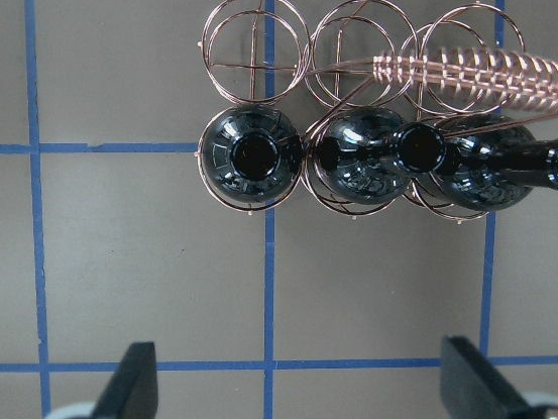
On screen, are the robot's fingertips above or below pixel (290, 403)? above
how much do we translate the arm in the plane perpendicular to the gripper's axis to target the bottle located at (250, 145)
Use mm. left: 17 and up: 67
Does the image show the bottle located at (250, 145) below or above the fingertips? above
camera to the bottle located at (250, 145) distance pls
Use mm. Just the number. 235
